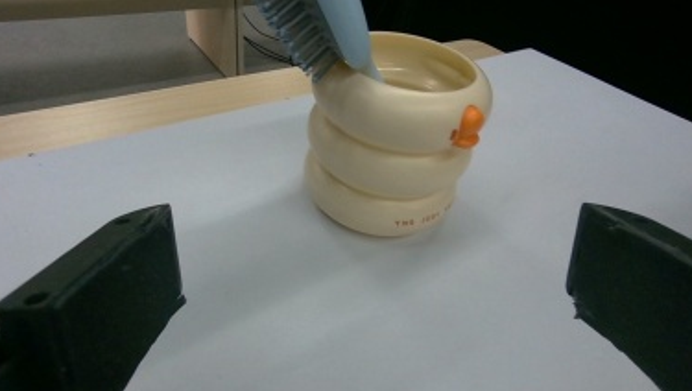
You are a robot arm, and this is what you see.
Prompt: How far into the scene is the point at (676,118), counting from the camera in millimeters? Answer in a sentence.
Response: In camera coordinates, the point at (676,118) has a depth of 476mm.

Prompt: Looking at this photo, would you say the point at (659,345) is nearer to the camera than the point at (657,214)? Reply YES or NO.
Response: YES

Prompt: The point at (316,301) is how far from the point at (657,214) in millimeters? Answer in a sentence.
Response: A string stretched from the point at (657,214) to the point at (316,301) would measure 289mm.

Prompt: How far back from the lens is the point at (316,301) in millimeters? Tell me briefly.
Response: The camera depth at the point at (316,301) is 217mm.

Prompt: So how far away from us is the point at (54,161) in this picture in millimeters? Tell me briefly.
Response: The depth of the point at (54,161) is 269mm.

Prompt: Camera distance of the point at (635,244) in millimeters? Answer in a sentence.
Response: The image puts the point at (635,244) at a depth of 75mm.

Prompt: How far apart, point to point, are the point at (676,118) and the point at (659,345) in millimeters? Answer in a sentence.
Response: Measured in 3D, the distance from the point at (676,118) to the point at (659,345) is 539mm.

